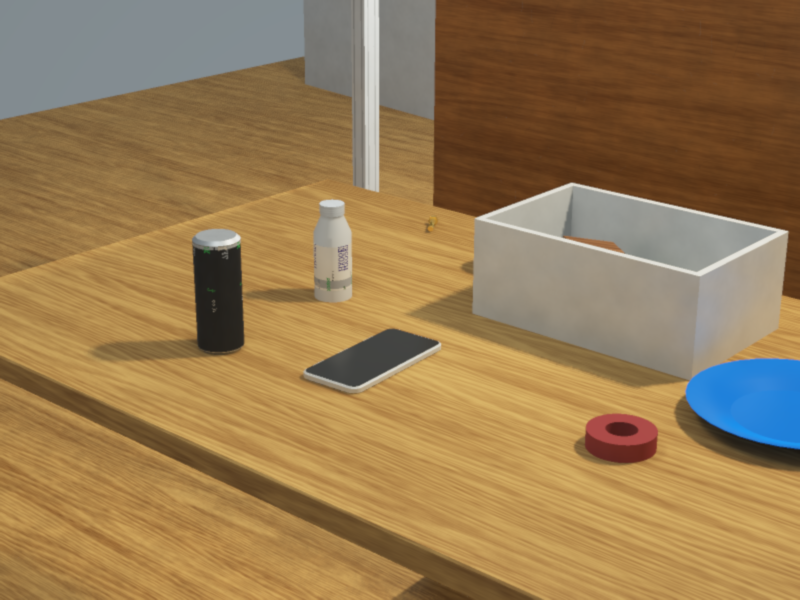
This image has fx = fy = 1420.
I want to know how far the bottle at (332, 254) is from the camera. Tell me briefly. Maybe 5.7ft.
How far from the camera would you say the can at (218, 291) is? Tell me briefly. Maybe 5.1ft.
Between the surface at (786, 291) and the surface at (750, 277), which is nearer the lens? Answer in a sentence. The surface at (750, 277) is the nearer one.
